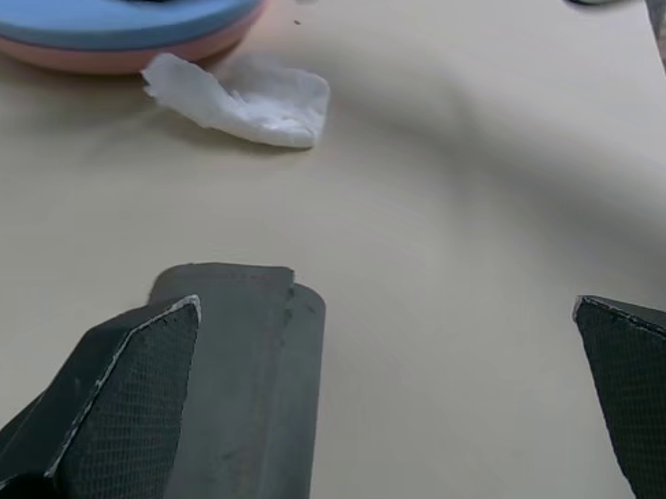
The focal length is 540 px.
<question>i need the depth for pixel (x=286, y=406)
I need it in inches. Use a full sentence.</question>
<answer>Relative to the camera, pixel (x=286, y=406) sits at a depth of 6.5 inches.</answer>
<question>Pixel (x=142, y=145) — depth? I need it in inches. Use a full sentence.</question>
<answer>The z-distance from the camera to pixel (x=142, y=145) is 11.1 inches.</answer>
<question>How far is pixel (x=501, y=177) from where the picture was taken? I need it in inches. Use a full sentence.</question>
<answer>Measured from the camera, pixel (x=501, y=177) is 11.3 inches away.</answer>
<question>From this vantage point, how far off is pixel (x=428, y=183)? I need it in inches. Use a full sentence.</question>
<answer>Pixel (x=428, y=183) is at a depth of 11.0 inches.</answer>
<question>What's the range from the camera to pixel (x=439, y=88)? I need it in inches. Use a full sentence.</question>
<answer>Pixel (x=439, y=88) sits 13.3 inches from the camera.</answer>
